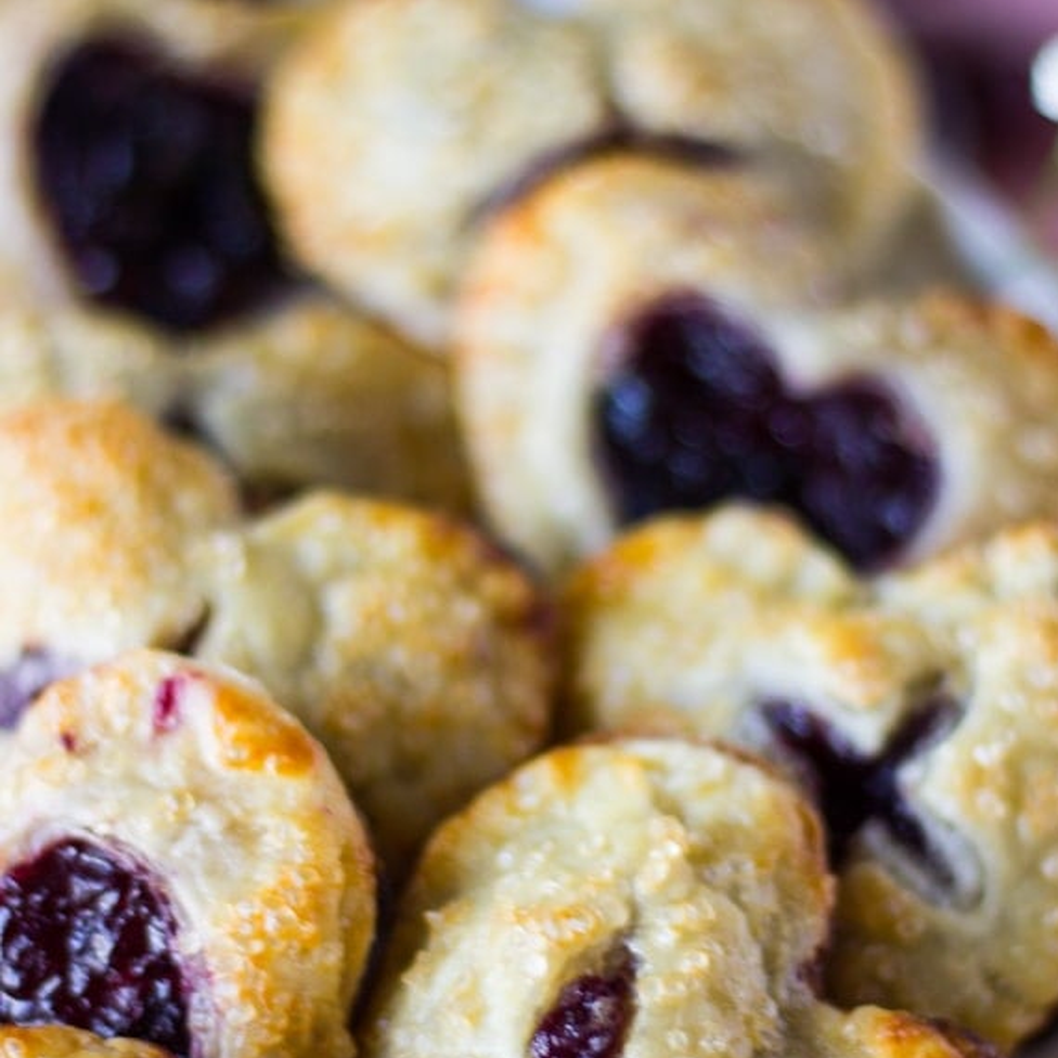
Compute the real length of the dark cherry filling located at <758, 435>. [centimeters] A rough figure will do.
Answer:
4 centimeters
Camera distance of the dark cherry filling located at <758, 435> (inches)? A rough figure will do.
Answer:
13 inches
